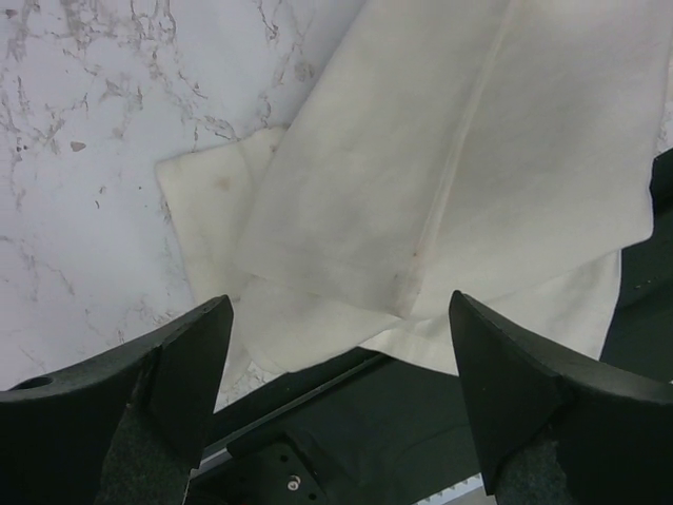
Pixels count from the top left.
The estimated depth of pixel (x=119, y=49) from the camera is 0.271 m.
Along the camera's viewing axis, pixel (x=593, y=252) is 0.233 m out.
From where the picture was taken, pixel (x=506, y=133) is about 0.230 m away.
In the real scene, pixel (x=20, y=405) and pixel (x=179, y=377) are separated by 0.048 m, point to point.
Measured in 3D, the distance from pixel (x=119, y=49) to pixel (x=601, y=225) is 0.317 m.
